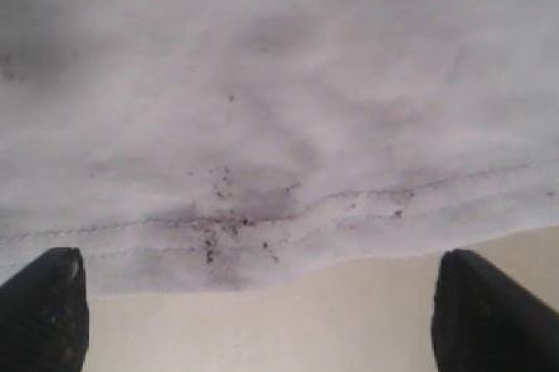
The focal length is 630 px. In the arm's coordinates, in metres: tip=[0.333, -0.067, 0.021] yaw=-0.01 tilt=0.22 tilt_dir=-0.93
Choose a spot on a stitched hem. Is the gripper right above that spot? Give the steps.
Stitched hem: pixel (237, 236)
Going straight down, the gripper lands at: (238, 145)
Offset right in the image ~ -0.001 m
Offset up in the image ~ -0.029 m
Image right, in the arm's axes = (cos(yaw), sin(yaw)) = (cos(-0.01), sin(-0.01)) = (1.000, -0.010)
Image up, in the arm's axes = (-sin(yaw), cos(yaw)) = (0.010, 1.000)
Move = offset right * image right + offset up * image up = -0.001 * (1.000, -0.010) + (-0.029) * (0.010, 1.000) = (-0.001, -0.029) m
Target = tip + move = (0.333, -0.067) + (-0.001, -0.029) = (0.332, -0.096) m
Length of the move = sqrt((-0.001)**2 + (-0.029)**2) = 0.029 m
Lined up (within 0.02 m)? 0.029 >= 0.02, so no
